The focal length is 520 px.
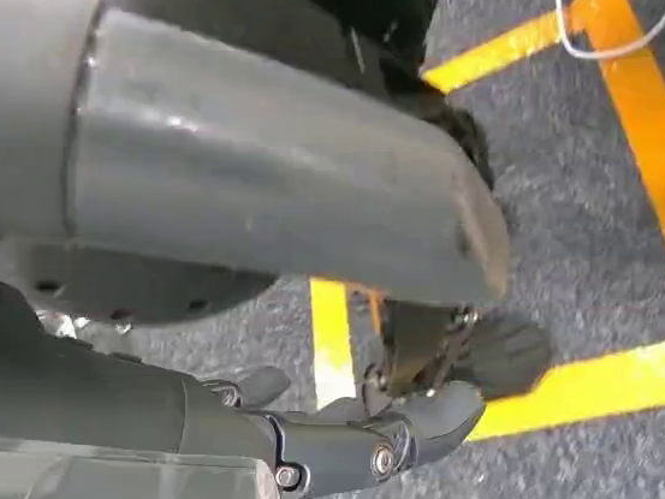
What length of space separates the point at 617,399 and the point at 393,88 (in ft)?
1.470

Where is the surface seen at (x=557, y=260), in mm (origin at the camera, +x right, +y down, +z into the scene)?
(279, 13, 637)

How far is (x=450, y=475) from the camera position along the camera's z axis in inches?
23.60

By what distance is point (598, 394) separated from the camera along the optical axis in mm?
552

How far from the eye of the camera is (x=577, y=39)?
0.755 metres

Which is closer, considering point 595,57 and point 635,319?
point 635,319

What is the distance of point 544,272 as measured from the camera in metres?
0.640

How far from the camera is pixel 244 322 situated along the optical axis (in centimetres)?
84.6

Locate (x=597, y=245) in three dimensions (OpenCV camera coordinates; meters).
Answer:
(0.320, -0.004, 0.620)

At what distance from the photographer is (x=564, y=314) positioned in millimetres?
606

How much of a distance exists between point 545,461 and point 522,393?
75mm

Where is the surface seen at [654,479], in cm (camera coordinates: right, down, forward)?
(31.8, 22.7, 49.4)

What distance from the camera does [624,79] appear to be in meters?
0.689

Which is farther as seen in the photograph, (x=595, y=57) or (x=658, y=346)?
(x=595, y=57)

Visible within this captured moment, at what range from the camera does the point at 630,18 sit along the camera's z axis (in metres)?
0.724

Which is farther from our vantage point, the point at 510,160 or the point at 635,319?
the point at 510,160

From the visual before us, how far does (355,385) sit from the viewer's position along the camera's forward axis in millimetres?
706

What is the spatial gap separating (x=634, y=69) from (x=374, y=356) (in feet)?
1.704

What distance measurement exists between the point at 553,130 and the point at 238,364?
0.578 meters

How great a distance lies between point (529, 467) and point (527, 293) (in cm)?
20.3

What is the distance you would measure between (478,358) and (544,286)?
122 millimetres
